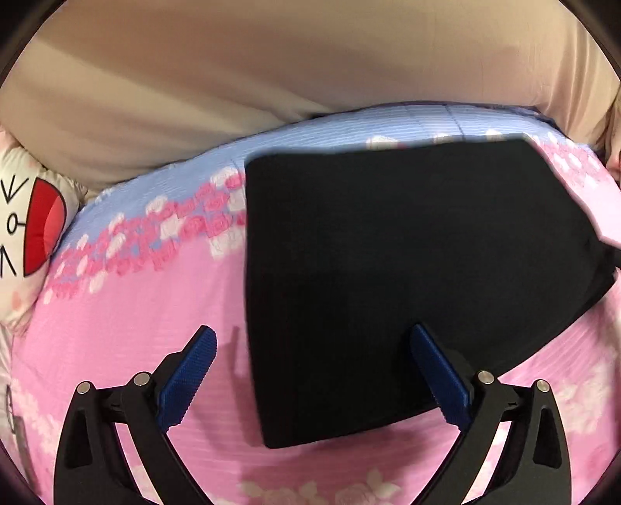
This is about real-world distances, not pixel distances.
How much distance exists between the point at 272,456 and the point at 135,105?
0.40 m

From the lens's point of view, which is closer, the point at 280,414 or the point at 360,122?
the point at 280,414

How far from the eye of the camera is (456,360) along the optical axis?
0.255ft

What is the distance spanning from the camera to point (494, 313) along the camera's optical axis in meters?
0.12

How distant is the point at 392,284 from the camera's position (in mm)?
139

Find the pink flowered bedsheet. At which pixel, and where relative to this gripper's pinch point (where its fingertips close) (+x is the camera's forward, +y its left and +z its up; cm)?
(128, 330), offset (2.9, 16.1, -2.6)

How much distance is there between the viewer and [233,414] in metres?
0.12

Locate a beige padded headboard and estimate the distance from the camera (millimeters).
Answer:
[311, 70], 218 millimeters

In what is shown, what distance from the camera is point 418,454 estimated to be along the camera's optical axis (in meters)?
0.09

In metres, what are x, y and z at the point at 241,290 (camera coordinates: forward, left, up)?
(0.167, 0.051, -0.021)

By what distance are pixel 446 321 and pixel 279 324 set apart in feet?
0.32

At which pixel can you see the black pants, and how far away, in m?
(408, 272), 0.141 m

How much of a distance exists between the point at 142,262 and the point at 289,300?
0.18 m

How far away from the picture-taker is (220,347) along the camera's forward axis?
0.467 ft

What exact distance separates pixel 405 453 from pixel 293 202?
0.18 meters

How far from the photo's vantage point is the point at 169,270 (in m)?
0.19

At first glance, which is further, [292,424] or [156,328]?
[156,328]

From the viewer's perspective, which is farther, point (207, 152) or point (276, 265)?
point (207, 152)

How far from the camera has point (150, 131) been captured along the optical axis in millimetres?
254

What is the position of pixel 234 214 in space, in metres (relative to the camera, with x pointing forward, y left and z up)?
(0.219, 0.075, 0.045)
